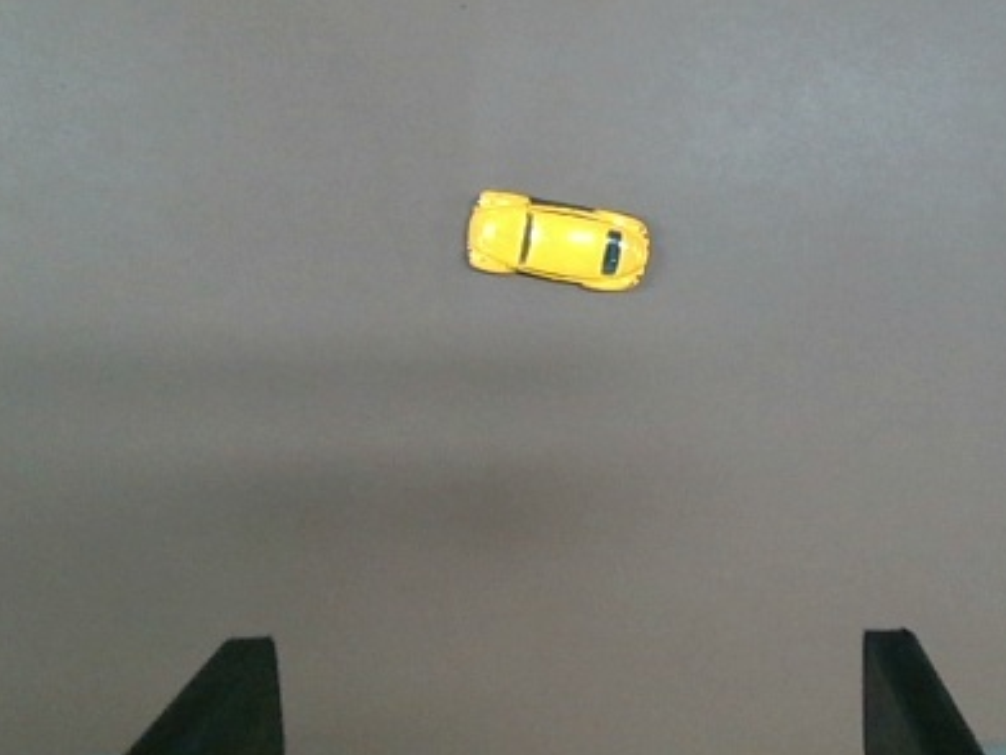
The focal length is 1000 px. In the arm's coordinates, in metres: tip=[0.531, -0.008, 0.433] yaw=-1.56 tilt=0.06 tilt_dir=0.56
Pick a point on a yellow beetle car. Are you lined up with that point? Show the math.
Yellow beetle car: pixel (596, 250)
Going straight down, the gripper lands at: (638, 337)
Offset right in the picture ≈ -0.022 m
Offset up in the picture ≈ 0.053 m
Picture right, in the arm's axes = (cos(yaw), sin(yaw)) = (cos(-1.56), sin(-1.56)) = (0.011, -1.000)
Picture up, in the arm's axes = (-sin(yaw), cos(yaw)) = (1.000, 0.011)
Move = offset right × picture right + offset up × picture up = -0.022 × (0.011, -1.000) + 0.053 × (1.000, 0.011) = (0.053, 0.023) m
New position = tip + move = (0.531, -0.008) + (0.053, 0.023) = (0.584, 0.015) m
Distance to move = √(0.053² + 0.023²) = 0.058 m
Lined up (within 0.02 m)? 0.058 ≥ 0.02, so no
